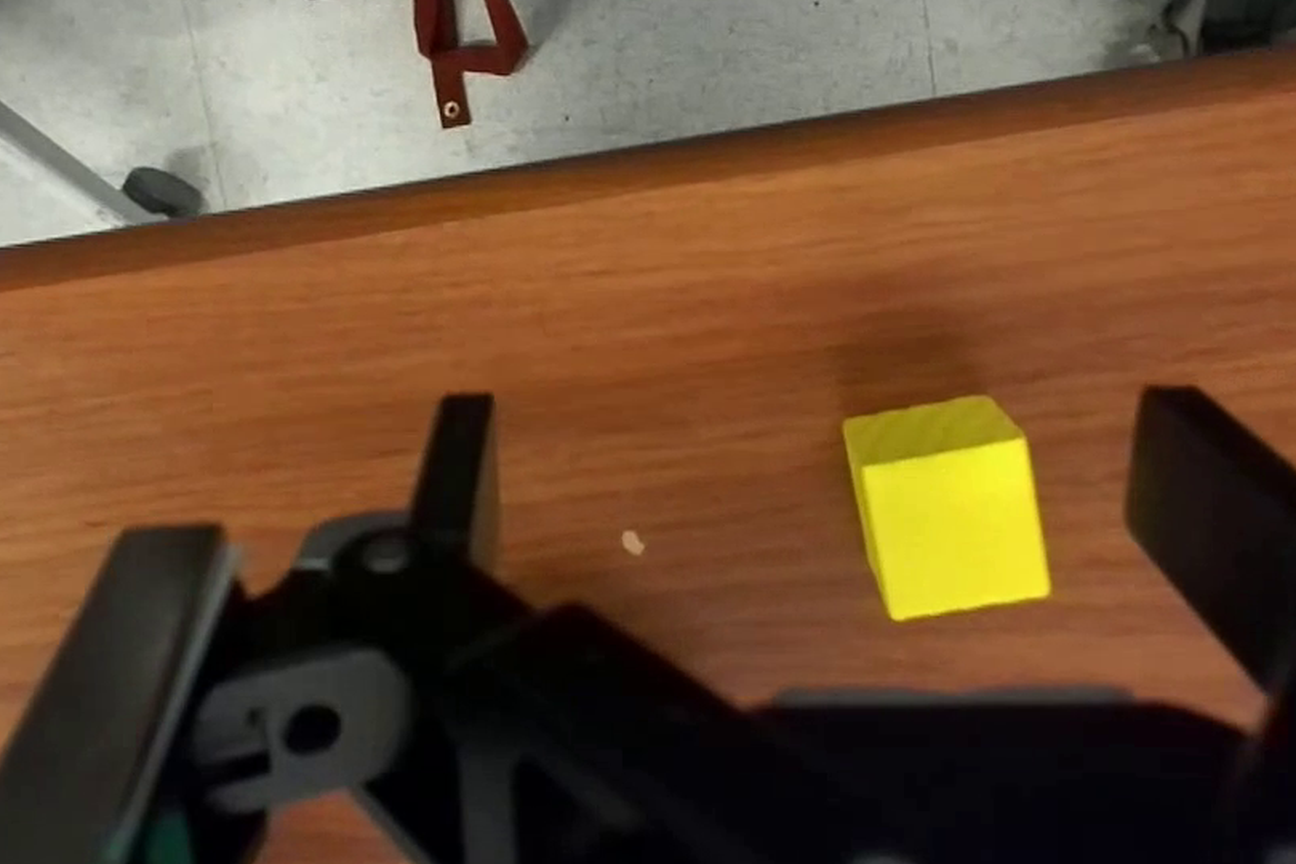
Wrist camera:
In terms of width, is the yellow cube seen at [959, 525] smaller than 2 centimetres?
no
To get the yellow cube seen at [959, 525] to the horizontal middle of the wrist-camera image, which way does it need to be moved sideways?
left
